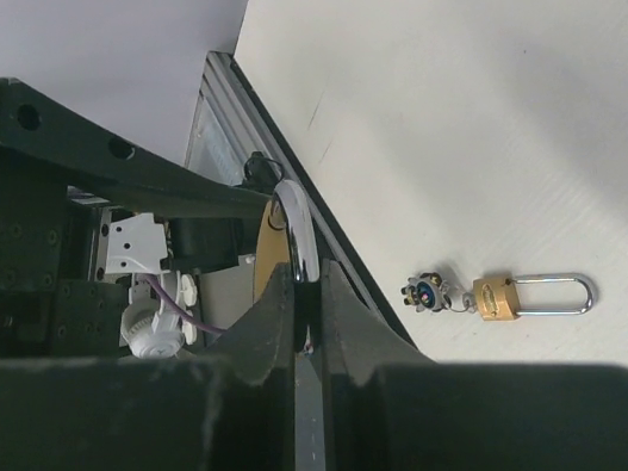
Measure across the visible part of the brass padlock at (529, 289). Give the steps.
Physical size ≈ 2.6 cm
Edges: (529, 275), (530, 314)
Apparent size = √((530 − 529)² + (314 − 275)²) = 39 px
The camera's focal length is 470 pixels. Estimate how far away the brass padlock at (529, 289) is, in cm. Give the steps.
Depth = focal length × physical size / apparent size = 470 × 2.6 / 39 = 31.3 cm
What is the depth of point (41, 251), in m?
0.155
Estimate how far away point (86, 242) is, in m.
0.200
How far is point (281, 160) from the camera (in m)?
0.558
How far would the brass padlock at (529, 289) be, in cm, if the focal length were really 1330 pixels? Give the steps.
Depth = focal length × physical size / apparent size = 1330 × 2.6 / 39 = 88.7 cm
